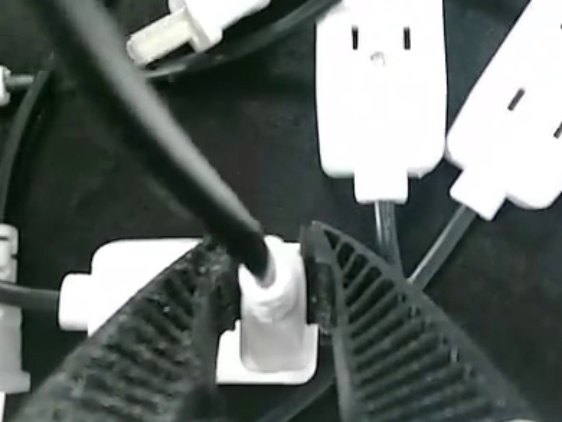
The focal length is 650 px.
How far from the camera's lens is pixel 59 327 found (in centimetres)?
16.2

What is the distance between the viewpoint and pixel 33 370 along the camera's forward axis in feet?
0.53

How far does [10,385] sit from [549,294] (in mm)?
125

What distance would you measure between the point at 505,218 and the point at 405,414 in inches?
3.35

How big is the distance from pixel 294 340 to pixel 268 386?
36 mm

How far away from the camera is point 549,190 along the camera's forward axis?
0.14 meters

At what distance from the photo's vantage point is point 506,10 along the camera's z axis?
163 mm

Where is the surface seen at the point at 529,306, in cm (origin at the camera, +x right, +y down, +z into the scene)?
(6.0, 2.3, 15.7)

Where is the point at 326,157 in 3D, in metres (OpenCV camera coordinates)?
(0.010, -0.012, 0.148)

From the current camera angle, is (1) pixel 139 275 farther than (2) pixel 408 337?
Yes

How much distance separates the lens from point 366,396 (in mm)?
91

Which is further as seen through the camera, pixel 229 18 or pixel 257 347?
pixel 229 18

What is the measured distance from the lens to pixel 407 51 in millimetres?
145

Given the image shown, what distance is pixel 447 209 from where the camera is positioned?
0.16 meters

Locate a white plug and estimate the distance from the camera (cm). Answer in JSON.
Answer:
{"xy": [271, 319], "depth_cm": 12.4}

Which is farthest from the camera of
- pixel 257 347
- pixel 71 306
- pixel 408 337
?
pixel 71 306

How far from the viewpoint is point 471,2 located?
164mm

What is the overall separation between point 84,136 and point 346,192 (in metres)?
0.07
